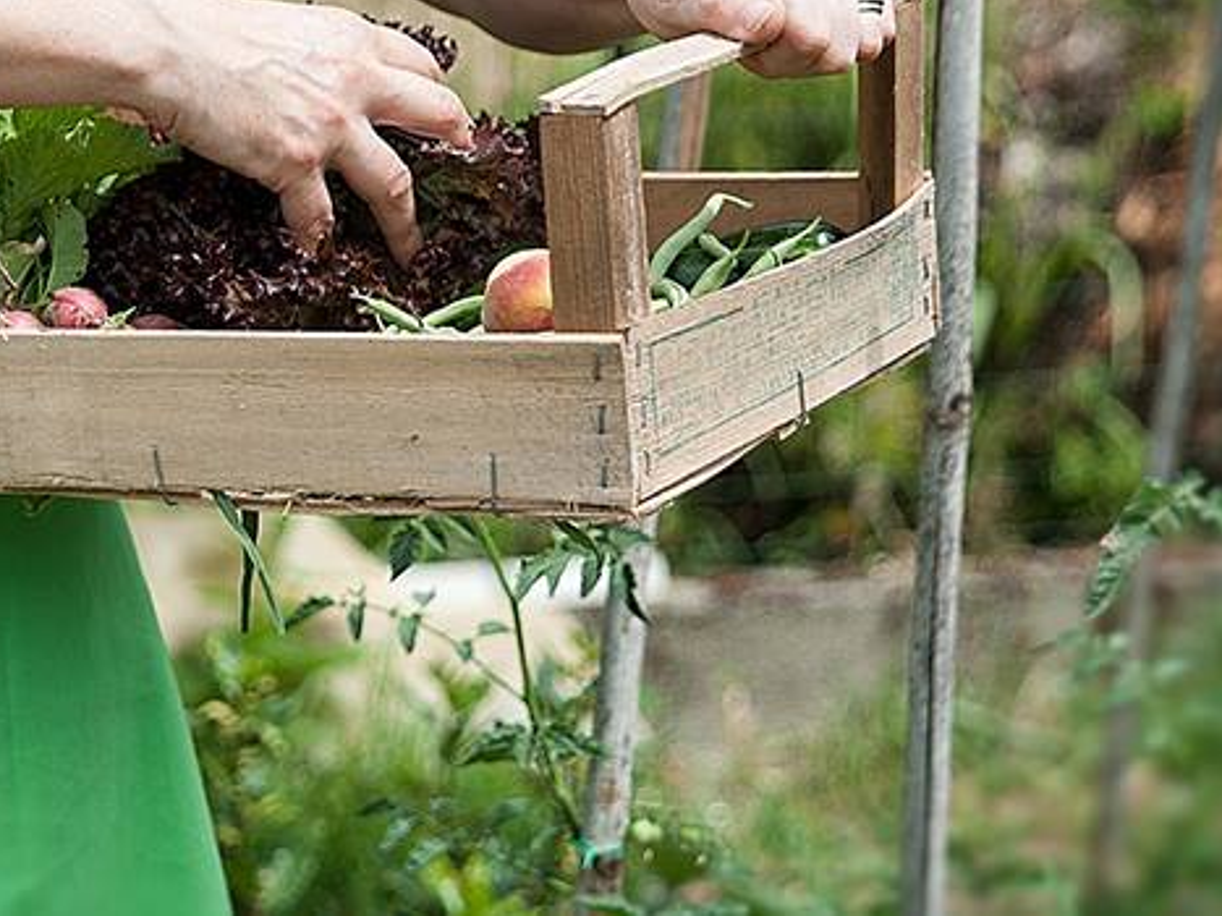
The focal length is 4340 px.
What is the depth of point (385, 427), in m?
1.729
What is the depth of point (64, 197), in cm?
188.8
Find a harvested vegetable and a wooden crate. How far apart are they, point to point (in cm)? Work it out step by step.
Harvested vegetable: at (286, 286), depth ≈ 185.1 cm
Wooden crate: at (399, 388), depth ≈ 172.5 cm
Gap in the image plane ≈ 6.2 cm
Depth gap = 185.1 − 172.5 = 12.6 cm
Straight-line distance = √(gap in the image plane² + depth gap²) = √(6.2² + 12.6²) = 14.0 cm
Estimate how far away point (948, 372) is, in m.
2.391
